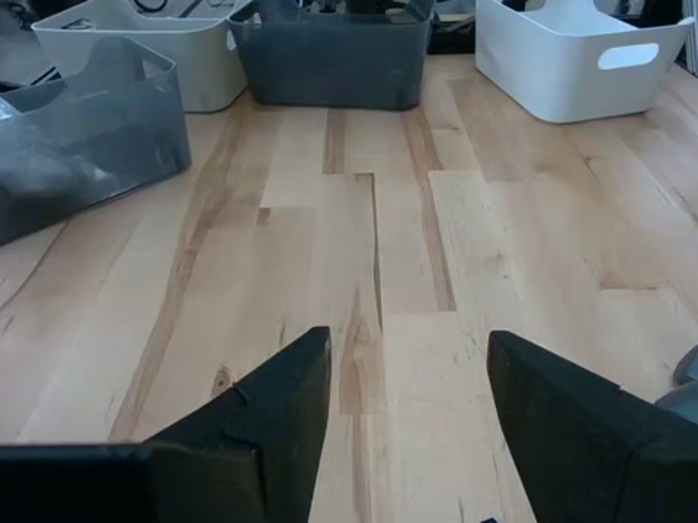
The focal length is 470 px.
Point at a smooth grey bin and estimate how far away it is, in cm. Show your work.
Position in the image: (336, 60)
Endpoints: (240, 55), (425, 55)
Size in pixels = 425 - 240 = 185 px
Physical size ≈ 17.6 cm
Distance from the camera = focal length × physical size / size in pixels = 470 × 17.6 / 185 = 44.7 cm
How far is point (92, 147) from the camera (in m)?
0.339
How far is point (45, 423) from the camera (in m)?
0.224
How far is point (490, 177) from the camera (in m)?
0.375
